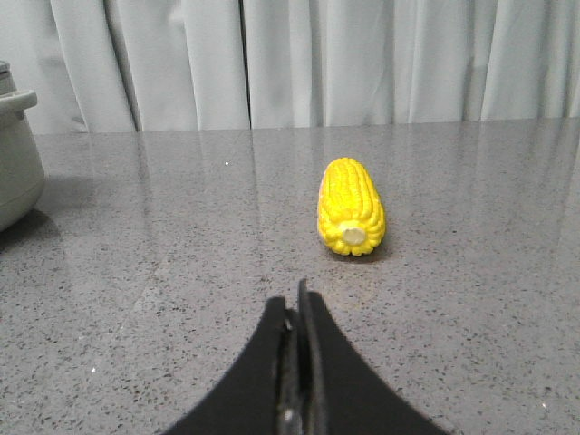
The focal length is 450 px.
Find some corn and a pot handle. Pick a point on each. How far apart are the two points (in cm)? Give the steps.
Corn: at (351, 205), depth ≈ 32.8 cm
Pot handle: at (14, 101), depth ≈ 34.2 cm
Gap in the image plane ≈ 26.7 cm
Depth gap = 34.2 - 32.8 = 1.4 cm
Distance = √(gap in the image plane² + depth gap²) = √(26.7² + 1.4²) = 26.7 cm
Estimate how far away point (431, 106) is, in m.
0.741
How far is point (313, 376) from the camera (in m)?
0.078
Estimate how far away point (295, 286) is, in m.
0.306
